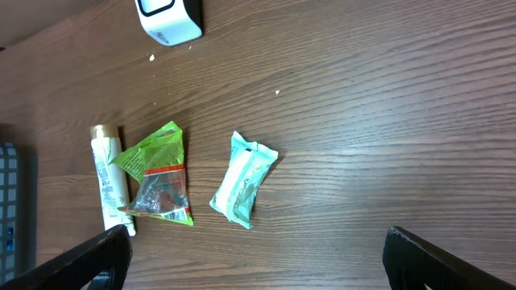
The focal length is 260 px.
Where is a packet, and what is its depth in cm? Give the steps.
Position in the image: (253, 158)
Opposite edges: (228, 218), (256, 142)
Size in the image = √((256 - 228)² + (218 - 142)²) = 81 px
Real size ≈ 11.2 cm
Depth = focal length · real size / size in the image = 260 · 11.2 / 81 = 36.0 cm
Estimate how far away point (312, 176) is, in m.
0.357
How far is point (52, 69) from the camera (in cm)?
63.8
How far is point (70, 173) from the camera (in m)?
0.583
